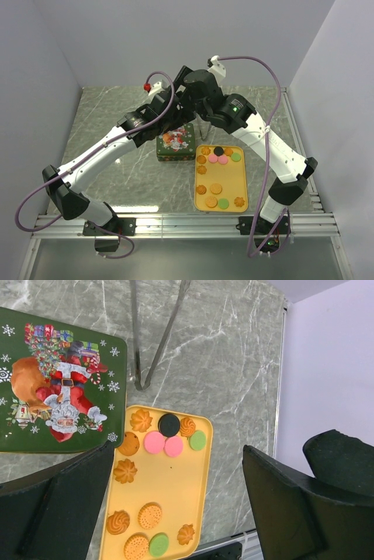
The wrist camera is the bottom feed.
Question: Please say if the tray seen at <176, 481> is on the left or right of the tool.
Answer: Left

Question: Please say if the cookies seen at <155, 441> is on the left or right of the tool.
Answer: Left

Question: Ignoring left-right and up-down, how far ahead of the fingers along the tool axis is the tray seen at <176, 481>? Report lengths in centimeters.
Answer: 12.8 cm

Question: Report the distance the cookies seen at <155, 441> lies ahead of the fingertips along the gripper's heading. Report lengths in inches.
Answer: 6.7 in

